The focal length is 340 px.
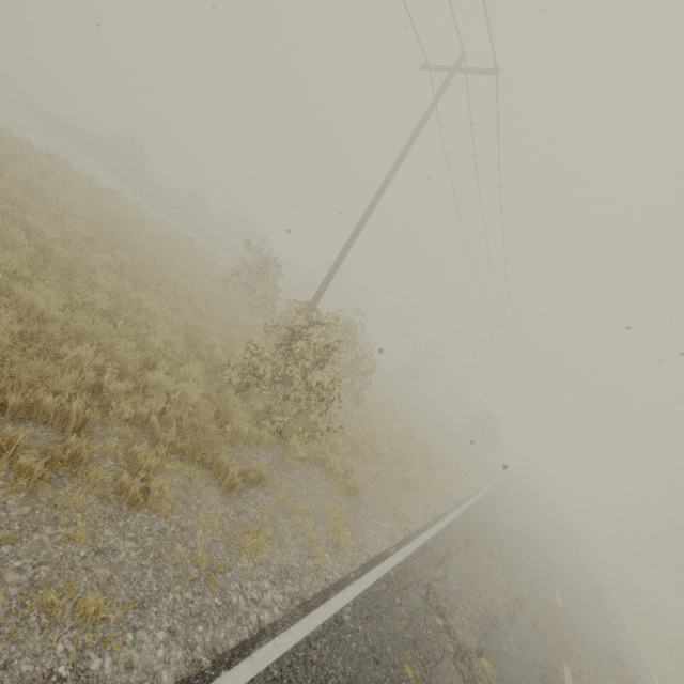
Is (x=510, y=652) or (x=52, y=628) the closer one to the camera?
(x=52, y=628)

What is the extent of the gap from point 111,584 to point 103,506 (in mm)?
884

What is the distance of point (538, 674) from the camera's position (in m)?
6.53

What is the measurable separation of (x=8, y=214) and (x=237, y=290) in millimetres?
9371

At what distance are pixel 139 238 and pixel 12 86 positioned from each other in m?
24.2

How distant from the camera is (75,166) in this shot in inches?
705

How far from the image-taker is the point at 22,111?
19766 mm

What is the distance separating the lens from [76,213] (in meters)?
10.5

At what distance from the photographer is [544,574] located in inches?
479

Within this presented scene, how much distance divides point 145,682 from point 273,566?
80.9 inches

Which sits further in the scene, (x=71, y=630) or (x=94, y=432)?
(x=94, y=432)

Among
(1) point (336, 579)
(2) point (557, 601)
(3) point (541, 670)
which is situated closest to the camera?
(1) point (336, 579)

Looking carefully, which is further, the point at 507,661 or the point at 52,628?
the point at 507,661

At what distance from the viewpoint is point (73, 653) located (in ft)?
8.84

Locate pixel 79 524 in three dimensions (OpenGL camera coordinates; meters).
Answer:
(-2.71, -1.88, -3.54)

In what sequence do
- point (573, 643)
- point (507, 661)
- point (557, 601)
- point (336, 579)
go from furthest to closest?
point (557, 601), point (573, 643), point (507, 661), point (336, 579)

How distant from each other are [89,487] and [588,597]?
59.3ft

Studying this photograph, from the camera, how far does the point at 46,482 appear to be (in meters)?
3.68

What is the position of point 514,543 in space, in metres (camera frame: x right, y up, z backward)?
(6.52, -7.61, -12.91)

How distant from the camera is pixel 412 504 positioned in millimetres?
9984

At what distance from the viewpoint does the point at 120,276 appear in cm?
951

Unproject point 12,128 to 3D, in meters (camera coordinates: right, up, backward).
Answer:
(-15.21, 9.84, -15.78)

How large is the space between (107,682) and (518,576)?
443 inches
